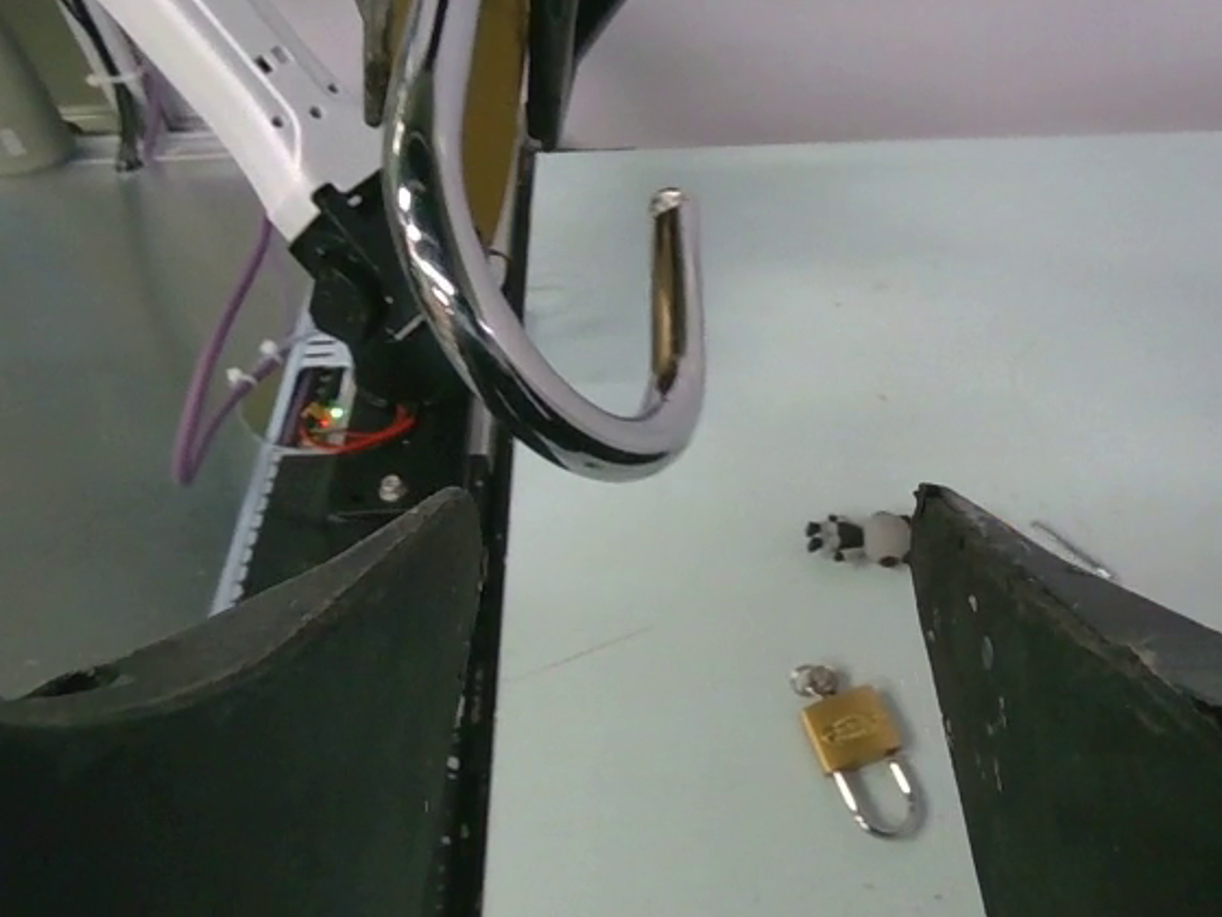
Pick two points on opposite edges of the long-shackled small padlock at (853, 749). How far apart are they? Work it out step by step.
True size ≈ 3.7 cm
Edges: (821, 763), (898, 731)
Apparent size = sqrt((898 - 821)^2 + (763 - 731)^2) = 83 px
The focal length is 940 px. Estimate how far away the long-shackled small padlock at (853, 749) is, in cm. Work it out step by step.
Depth = focal length * true size / apparent size = 940 * 3.7 / 83 = 41.9 cm
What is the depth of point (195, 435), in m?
0.503
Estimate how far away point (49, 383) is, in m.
0.571
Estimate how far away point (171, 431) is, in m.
0.545
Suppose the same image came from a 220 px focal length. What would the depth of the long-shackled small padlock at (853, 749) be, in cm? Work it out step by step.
Depth = focal length * true size / apparent size = 220 * 3.7 / 83 = 9.8 cm
